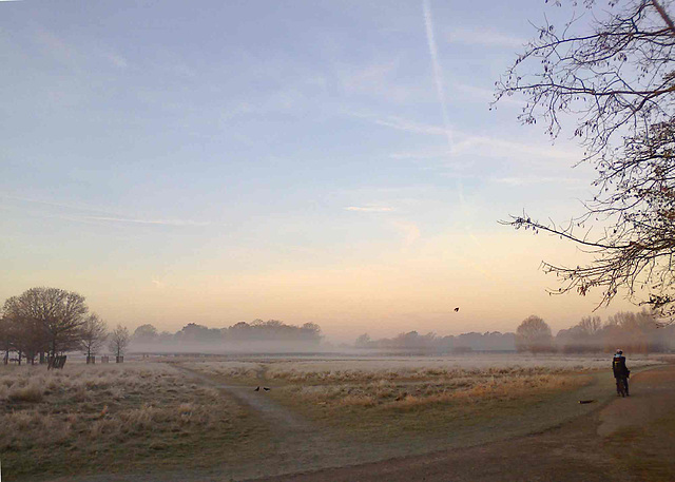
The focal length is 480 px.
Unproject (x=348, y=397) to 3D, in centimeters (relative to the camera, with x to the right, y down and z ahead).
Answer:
(56, 794, 2459)

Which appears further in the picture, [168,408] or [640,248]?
[168,408]

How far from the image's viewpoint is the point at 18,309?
5931cm

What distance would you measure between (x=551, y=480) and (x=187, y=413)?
49.9 feet

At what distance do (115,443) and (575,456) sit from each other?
44.3ft

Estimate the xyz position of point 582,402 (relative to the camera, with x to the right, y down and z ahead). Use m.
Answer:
(9.98, 6.57, 19.67)

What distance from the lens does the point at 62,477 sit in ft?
40.4

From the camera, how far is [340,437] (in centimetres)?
1653

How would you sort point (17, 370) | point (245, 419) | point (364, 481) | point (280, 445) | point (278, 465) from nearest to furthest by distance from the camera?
point (364, 481) < point (278, 465) < point (280, 445) < point (245, 419) < point (17, 370)

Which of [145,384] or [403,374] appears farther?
[403,374]

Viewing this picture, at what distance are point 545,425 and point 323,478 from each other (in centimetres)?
798

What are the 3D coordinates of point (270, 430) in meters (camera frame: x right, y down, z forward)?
(-2.53, 7.17, 18.25)

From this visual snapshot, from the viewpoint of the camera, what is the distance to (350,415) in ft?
67.2

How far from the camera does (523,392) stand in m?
24.0

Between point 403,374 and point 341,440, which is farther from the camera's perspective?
point 403,374

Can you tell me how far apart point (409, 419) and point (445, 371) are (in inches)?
1110

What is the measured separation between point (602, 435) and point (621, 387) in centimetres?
901

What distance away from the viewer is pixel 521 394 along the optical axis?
23.1 m

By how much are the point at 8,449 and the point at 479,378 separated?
31.0 meters

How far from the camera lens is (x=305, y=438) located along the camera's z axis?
16.7 m

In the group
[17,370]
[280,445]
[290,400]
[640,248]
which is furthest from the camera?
[17,370]

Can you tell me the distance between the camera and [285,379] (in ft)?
140

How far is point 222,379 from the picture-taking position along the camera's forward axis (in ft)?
145
